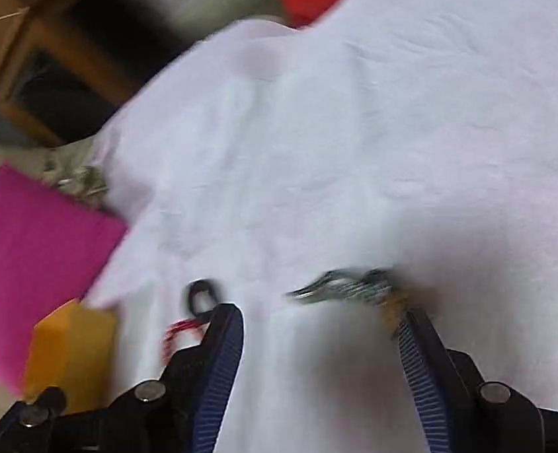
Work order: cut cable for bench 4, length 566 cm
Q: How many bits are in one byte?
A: Eight bits
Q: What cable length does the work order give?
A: 566 cm
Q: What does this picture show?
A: It shows a gripper's two fingers above a white cloth with a few small, blurry items lying on it.
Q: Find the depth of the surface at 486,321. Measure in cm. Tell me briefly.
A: Maybe 18.2 cm.
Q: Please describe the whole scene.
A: Two dark gripper fingers reach in from the bottom over a rumpled white cloth. A small silvery item with a golden end lies on the cloth near the right finger, and a dark ring shape and something red are by the left finger. A bright pink item and a yellow box-like item are at the left edge.
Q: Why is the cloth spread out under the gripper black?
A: The cloth is white, not black.
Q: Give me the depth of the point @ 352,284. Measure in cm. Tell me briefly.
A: Approximately 25.5 cm.
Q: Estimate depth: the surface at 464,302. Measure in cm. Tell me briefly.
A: Looks like 19.7 cm.
